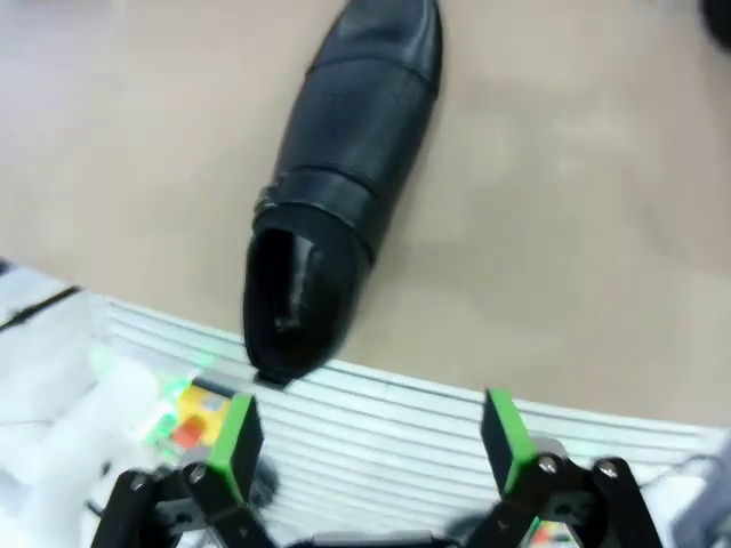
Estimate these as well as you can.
Does the gap between the lens and the spot at pixel (200, 346) exceed 40cm? Yes or no?
Answer: yes
Does the gap between the lens and the spot at pixel (153, 144) exceed 10cm? Yes or no?
Answer: yes
Does the gap between the lens and the spot at pixel (312, 85) exceed 49cm? Yes or no?
Answer: no
Does the gap between the lens and the spot at pixel (174, 242) exceed 20cm? Yes or no?
Answer: yes
Does the gap between the lens and the spot at pixel (26, 279) exceed 64cm? Yes or no?
Answer: yes
Does the gap between the lens and the spot at pixel (573, 386) exceed 10cm? Yes or no?
Answer: yes
